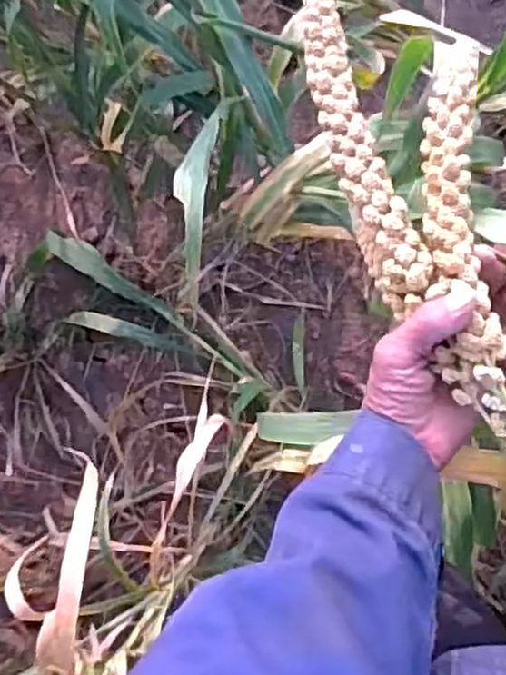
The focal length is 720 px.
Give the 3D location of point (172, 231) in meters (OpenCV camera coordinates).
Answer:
(-0.132, -0.183, 1.236)

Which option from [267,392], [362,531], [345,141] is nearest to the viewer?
[362,531]

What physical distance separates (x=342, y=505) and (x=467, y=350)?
0.111m

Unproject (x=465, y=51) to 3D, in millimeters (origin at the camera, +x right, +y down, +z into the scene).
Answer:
(132, -177, 424)

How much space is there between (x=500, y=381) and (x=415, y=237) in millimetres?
96

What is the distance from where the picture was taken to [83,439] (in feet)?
4.137

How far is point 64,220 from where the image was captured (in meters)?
1.274

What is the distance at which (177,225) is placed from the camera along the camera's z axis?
1.240m

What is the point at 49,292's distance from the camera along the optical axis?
4.098 ft

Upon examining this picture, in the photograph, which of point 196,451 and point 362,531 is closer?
point 362,531

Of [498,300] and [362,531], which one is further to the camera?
[498,300]

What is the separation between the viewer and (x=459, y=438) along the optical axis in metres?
0.434

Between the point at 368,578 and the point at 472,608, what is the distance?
325 mm

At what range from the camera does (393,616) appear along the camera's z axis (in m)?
0.355

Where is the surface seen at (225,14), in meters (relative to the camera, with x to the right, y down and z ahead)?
(-0.021, -0.271, 0.596)

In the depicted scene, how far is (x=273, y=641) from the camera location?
335 mm

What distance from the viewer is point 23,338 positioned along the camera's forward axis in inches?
47.32

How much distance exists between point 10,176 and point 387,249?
101.9cm

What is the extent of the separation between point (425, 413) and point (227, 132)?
0.454 m

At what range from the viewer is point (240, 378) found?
3.850 feet

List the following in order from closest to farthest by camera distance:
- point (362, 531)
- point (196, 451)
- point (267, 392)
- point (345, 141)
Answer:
1. point (362, 531)
2. point (345, 141)
3. point (196, 451)
4. point (267, 392)

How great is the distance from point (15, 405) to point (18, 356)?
0.265ft
